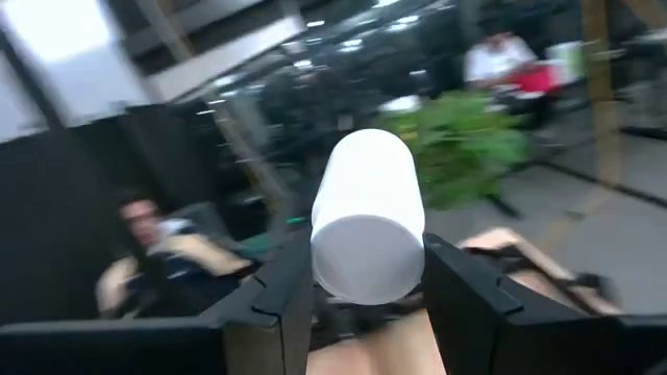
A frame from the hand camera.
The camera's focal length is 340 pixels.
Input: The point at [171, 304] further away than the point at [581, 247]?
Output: No
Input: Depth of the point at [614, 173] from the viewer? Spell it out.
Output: Two hundred forty-seven centimetres
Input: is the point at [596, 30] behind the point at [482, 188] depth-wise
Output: Yes
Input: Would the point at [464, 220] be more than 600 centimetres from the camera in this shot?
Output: No
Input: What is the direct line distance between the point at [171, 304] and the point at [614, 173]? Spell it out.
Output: Two hundred ninety-nine centimetres
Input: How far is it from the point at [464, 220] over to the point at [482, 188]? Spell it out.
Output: Two hundred thirty centimetres
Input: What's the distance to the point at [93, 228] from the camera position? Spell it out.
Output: One hundred eighty-three centimetres
